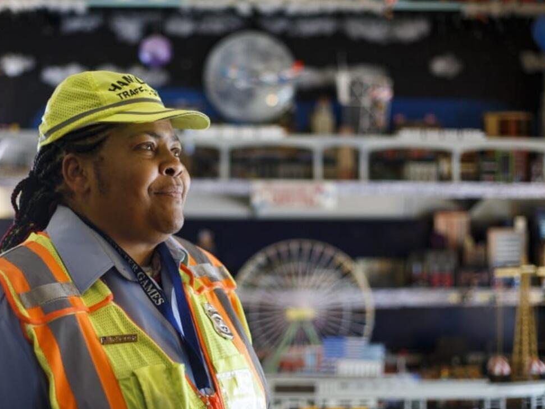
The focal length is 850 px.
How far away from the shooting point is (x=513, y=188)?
14.1ft

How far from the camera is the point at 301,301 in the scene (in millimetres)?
4377

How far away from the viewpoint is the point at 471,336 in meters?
4.59

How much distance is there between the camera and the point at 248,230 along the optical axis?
4.55 metres

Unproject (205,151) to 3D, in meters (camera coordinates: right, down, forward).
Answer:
(-0.35, -0.28, 4.41)

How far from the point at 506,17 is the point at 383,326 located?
1790 millimetres

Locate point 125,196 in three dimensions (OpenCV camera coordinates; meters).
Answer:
(-0.24, -0.01, 1.39)

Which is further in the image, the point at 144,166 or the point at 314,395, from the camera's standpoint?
the point at 314,395

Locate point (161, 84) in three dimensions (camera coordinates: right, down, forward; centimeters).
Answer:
(-59, -64, 457)

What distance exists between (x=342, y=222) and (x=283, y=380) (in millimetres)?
979

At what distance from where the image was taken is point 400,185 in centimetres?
423

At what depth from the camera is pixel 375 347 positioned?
4348mm

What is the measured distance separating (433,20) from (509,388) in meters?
1.97

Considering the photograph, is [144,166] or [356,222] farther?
[356,222]

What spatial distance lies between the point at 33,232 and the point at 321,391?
273 cm

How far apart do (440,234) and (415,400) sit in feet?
2.98

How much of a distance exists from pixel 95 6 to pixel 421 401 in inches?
103

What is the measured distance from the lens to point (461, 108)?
465 cm

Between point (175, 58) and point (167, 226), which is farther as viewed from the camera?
point (175, 58)

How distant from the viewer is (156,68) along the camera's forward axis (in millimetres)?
4565

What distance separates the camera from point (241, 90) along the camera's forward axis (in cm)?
443
